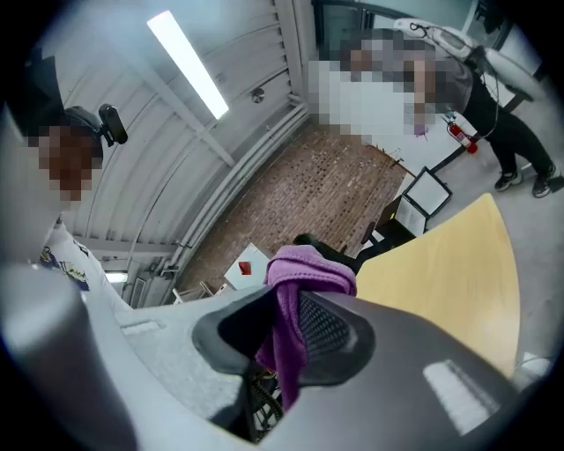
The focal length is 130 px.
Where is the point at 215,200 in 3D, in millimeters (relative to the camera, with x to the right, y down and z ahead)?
(-1074, -359, 1917)

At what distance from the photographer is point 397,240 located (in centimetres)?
125.0

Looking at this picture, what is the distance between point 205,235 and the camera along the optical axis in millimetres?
2186

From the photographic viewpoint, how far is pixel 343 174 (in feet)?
6.354

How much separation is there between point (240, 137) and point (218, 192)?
0.976 metres

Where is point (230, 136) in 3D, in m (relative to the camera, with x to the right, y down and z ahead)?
(-0.832, -1.339, 1.748)

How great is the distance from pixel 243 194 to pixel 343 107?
7.357 ft

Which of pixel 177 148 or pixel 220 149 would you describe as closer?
pixel 177 148

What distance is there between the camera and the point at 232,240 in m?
2.081

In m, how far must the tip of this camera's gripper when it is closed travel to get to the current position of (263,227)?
1.947

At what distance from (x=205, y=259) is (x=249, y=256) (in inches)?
50.99

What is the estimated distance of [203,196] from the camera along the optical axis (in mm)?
2066

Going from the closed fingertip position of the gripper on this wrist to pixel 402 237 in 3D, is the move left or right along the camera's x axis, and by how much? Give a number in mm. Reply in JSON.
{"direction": "right", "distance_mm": 1271}

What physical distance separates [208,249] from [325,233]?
1.965m

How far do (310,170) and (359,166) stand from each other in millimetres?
814

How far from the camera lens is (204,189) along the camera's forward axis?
6.545ft

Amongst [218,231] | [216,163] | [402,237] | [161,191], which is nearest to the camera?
[402,237]

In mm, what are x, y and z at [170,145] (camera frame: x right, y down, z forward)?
(-1323, -901, 1134)

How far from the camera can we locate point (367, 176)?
6.100ft

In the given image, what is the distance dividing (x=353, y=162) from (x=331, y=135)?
67.5 centimetres

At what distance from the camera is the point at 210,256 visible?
6.909 ft

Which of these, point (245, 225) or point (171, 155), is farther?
point (245, 225)

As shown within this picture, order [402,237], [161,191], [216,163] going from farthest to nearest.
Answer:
[216,163] > [161,191] > [402,237]

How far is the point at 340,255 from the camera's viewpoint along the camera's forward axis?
3.143 feet

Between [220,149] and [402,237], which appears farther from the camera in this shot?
[220,149]

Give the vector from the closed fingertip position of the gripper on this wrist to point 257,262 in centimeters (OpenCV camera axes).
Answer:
(-27.5, 34.8, 123.9)

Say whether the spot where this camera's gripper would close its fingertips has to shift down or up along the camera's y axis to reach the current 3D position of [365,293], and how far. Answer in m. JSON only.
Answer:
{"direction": "down", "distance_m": 0.217}
